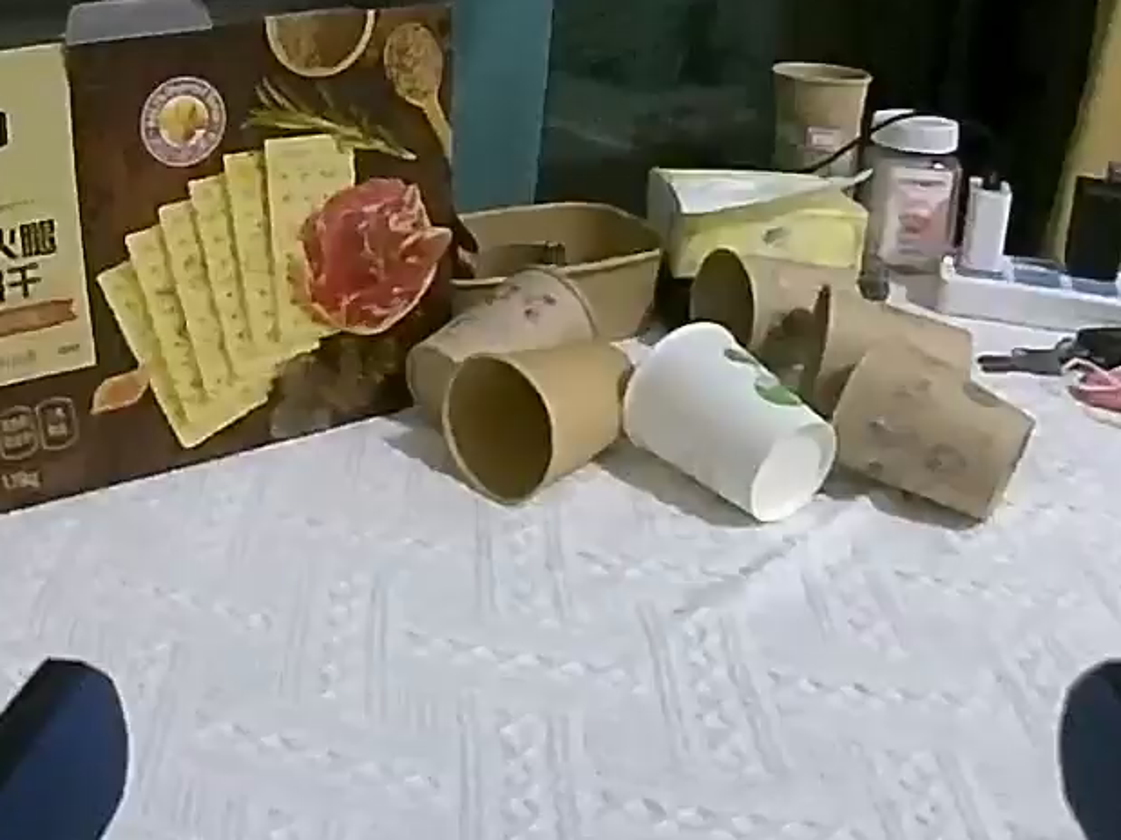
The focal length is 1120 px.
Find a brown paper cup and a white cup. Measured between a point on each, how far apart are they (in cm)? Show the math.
Brown paper cup: pixel (535, 413), depth ≈ 52.7 cm
White cup: pixel (707, 406), depth ≈ 50.0 cm
Offset in the image plane ≈ 7.9 cm
Depth offset = 52.7 - 50.0 = 2.7 cm
Total distance = √(offset in the image plane² + depth offset²) = √(7.9² + 2.7²) = 8.3 cm
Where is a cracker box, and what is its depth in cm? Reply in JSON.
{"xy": [113, 201], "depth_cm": 45.7}
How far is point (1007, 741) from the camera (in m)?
0.366
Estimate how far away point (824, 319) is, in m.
0.583
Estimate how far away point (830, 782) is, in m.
0.350
